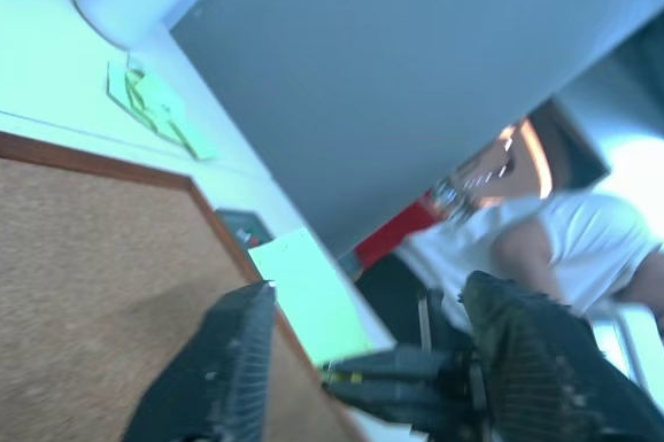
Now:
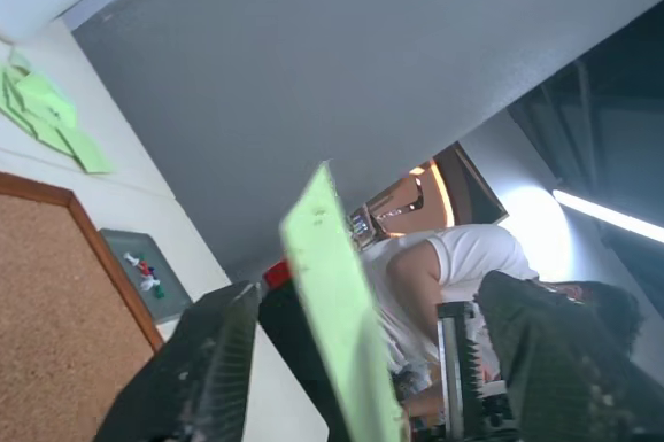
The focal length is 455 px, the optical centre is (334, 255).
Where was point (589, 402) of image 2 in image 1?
on the gripper
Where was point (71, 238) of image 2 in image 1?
[195, 218]
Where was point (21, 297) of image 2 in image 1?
[165, 270]
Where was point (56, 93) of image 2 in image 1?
[166, 90]
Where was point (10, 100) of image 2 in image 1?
[133, 101]
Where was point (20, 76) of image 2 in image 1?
[137, 79]
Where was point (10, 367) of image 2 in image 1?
[166, 328]
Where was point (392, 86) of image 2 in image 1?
[479, 43]
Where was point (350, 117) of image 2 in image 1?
[437, 81]
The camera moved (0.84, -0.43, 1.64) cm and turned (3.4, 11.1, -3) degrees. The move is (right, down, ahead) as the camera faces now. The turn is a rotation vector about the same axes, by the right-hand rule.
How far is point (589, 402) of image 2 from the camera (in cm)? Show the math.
Match in image 1: it moves with the camera, so can't triangulate
Depth by eye ≈ 6.4 cm
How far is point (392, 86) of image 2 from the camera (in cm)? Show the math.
Match in image 1: (479, 43)
Lens distortion: small
With the camera's turn undone = (479, 43) rotated by (-3.4, -11.1, 3) degrees = (394, 88)
Disparity in x = 394 − 392 = 2 px, too small to triangulate
Depth by eye ≈ 83.2 cm
